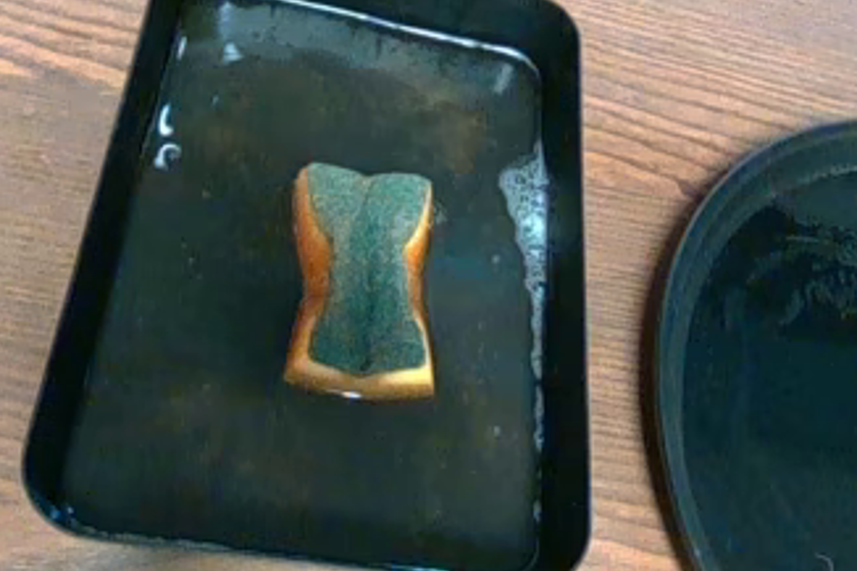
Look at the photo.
> Should I tell someone to clear more table space for the wet small tray @ (182, 385) than for the sponge?
Yes
> Which would take more copies to span the length of a table: the sponge or the wet small tray @ (182, 385)?
The sponge
